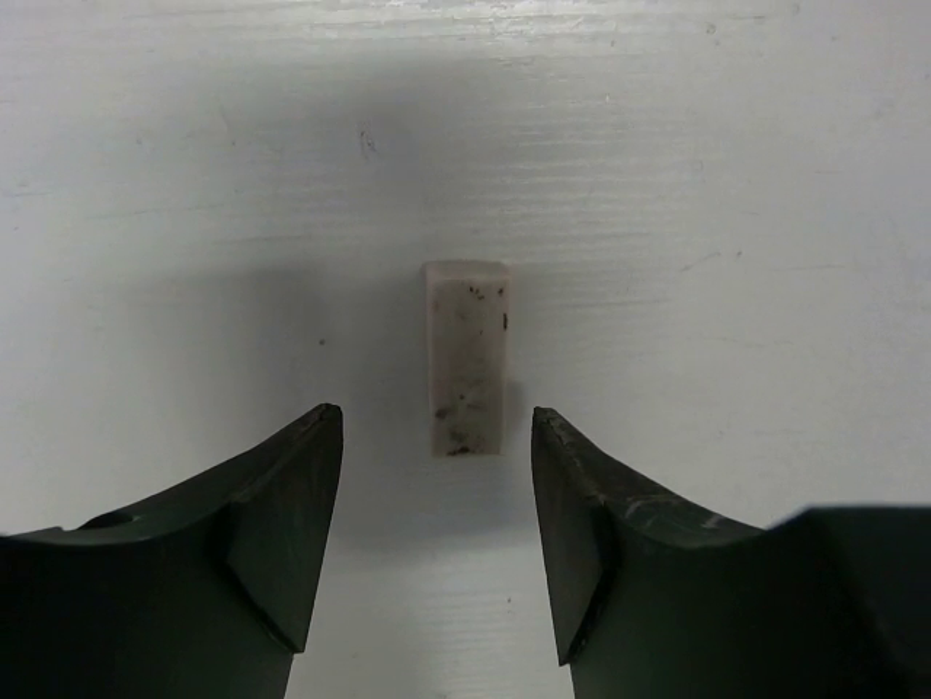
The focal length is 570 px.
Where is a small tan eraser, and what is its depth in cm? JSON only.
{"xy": [467, 291], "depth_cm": 13.8}
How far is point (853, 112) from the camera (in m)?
0.132
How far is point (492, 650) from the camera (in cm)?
21.6
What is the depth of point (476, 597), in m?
0.201
